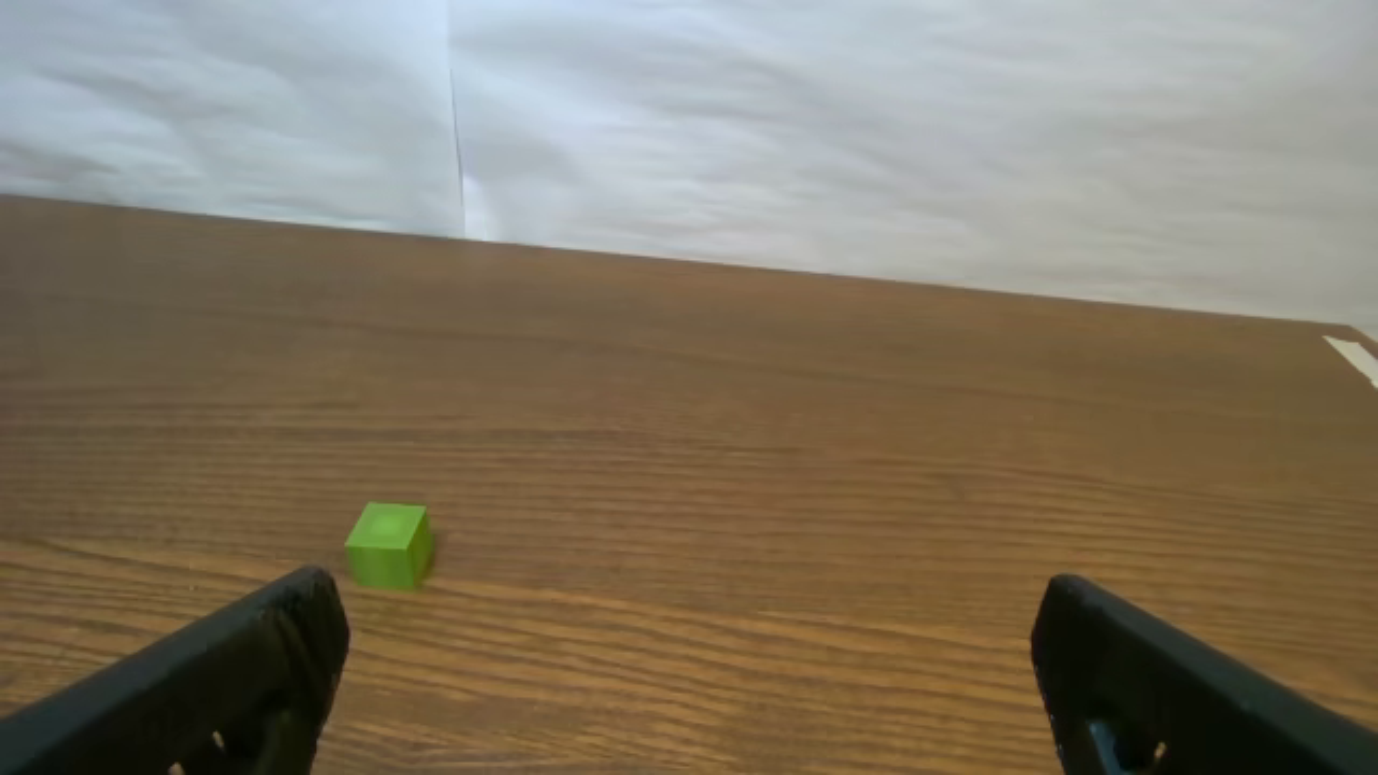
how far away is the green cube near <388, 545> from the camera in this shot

Around 29.6 centimeters.

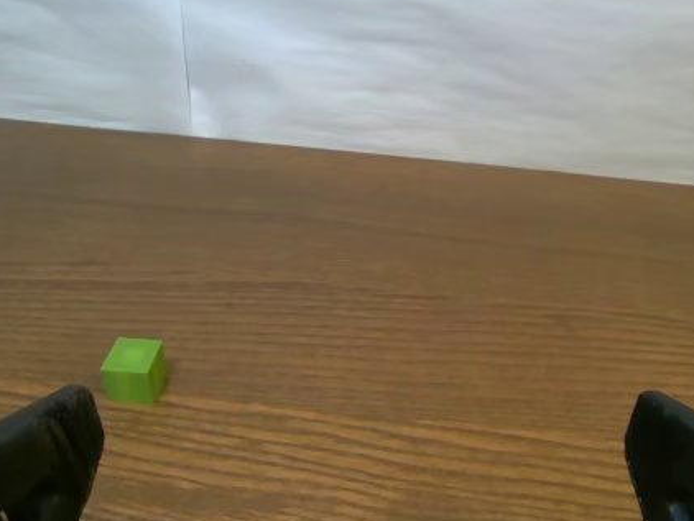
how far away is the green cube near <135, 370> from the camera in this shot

Around 29.5 centimeters.

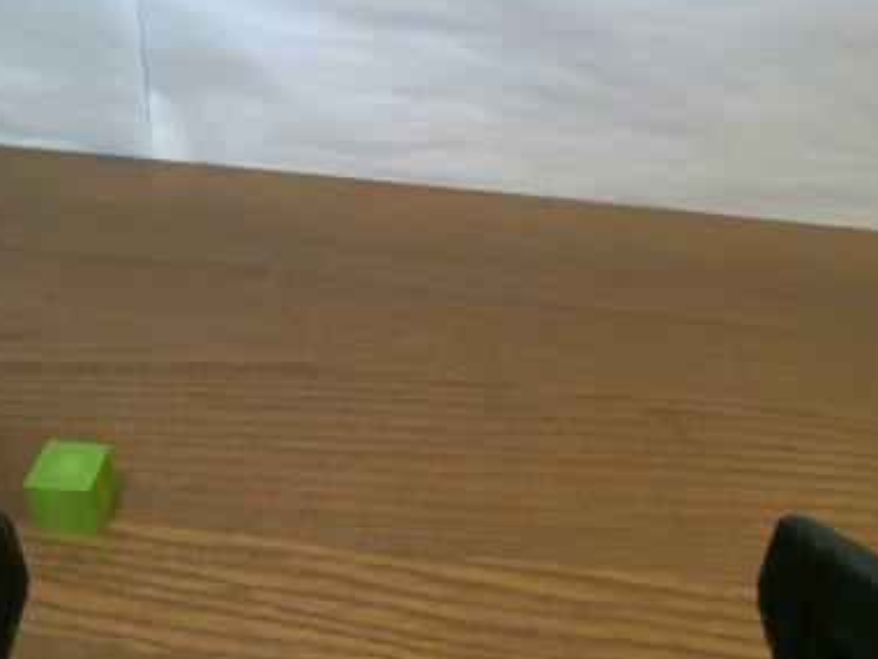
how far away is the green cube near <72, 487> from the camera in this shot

Around 29.5 centimeters.

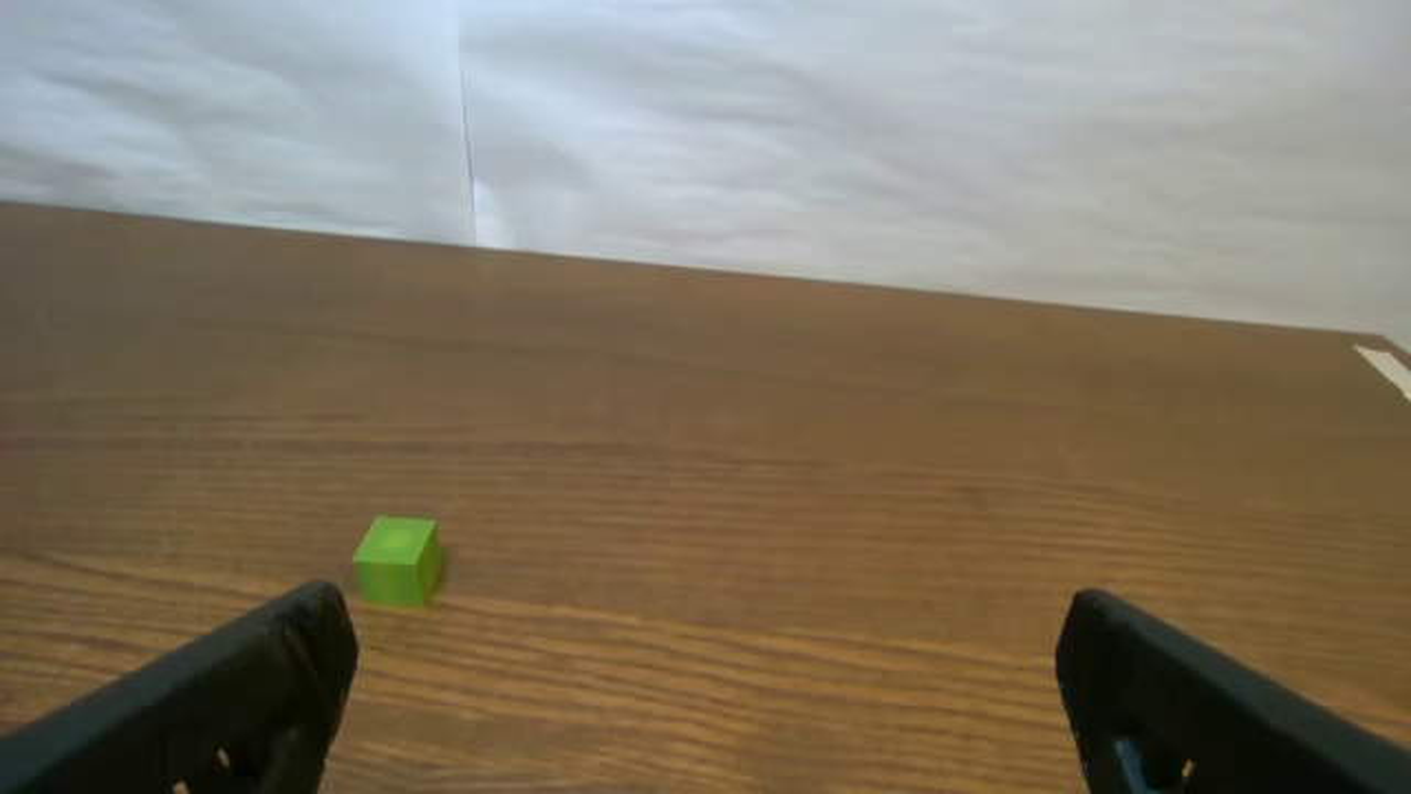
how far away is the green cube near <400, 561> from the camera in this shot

Around 29.5 centimeters.

